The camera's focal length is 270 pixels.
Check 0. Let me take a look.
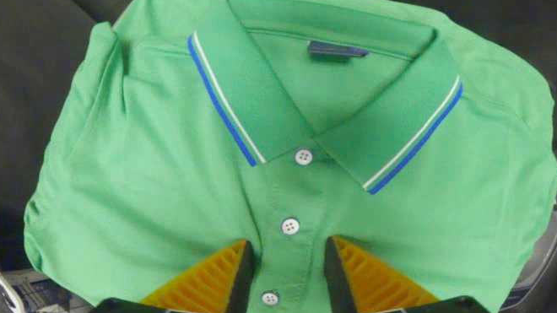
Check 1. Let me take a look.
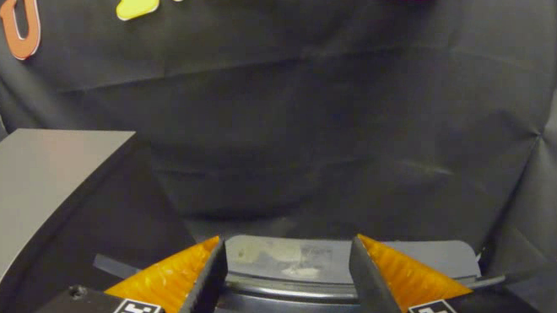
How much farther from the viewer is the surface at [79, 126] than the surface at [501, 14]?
About 41.2 centimeters

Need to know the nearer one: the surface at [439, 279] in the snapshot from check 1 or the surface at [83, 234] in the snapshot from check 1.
The surface at [439, 279] in the snapshot from check 1

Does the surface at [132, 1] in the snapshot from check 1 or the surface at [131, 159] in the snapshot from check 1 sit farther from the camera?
The surface at [132, 1] in the snapshot from check 1

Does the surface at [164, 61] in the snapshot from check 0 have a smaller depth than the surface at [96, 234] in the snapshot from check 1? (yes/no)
Yes

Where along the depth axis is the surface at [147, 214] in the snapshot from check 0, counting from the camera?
About 13.5 centimeters

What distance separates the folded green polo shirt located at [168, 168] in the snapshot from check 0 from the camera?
About 13.5 centimeters

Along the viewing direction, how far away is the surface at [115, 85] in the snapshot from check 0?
About 14.4 centimeters

